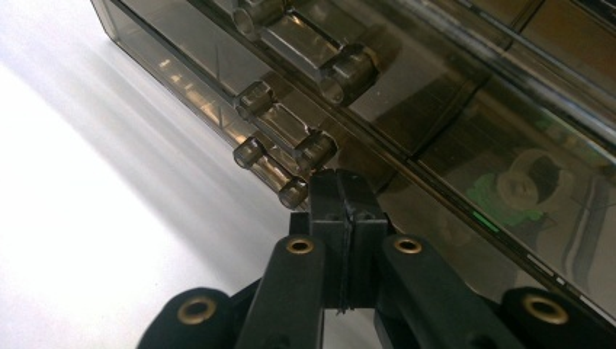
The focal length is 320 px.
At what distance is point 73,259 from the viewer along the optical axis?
11.7 centimetres

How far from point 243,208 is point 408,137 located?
8.3cm

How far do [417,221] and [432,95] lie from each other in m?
0.034

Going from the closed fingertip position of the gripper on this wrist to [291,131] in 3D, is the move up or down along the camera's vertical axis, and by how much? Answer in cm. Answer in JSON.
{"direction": "up", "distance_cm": 2.0}

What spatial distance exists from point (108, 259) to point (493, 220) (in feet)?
0.419

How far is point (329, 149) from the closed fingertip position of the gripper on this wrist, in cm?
2.3

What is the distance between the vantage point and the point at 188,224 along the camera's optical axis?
0.129 metres

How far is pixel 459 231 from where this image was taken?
7.2 centimetres

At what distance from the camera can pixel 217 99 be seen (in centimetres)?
13.0

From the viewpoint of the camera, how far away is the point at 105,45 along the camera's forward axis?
158 millimetres

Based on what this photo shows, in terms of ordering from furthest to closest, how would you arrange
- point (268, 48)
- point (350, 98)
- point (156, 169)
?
1. point (156, 169)
2. point (268, 48)
3. point (350, 98)

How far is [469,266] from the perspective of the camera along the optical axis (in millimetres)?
78

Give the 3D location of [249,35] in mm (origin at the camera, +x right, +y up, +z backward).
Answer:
(-13, 32, -73)

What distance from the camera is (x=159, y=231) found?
0.126 meters

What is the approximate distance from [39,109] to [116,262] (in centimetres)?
8.0

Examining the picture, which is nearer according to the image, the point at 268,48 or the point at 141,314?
the point at 268,48

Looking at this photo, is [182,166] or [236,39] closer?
[236,39]

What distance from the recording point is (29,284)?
111 millimetres

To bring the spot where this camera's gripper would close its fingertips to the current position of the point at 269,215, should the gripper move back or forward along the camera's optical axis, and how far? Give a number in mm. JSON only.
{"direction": "forward", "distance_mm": 24}

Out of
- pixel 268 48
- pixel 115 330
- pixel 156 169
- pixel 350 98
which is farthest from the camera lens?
pixel 156 169

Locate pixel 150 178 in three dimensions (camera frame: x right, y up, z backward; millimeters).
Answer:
(-67, -2, -134)

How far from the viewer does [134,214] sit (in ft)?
0.416

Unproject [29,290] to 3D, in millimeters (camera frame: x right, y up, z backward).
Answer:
(-98, -41, -110)

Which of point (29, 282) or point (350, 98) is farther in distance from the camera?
point (29, 282)

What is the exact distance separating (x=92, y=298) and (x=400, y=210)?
0.111 metres

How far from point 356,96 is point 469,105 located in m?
0.023

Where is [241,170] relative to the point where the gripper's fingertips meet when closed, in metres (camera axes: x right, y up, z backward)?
(-0.039, 0.008, -0.032)
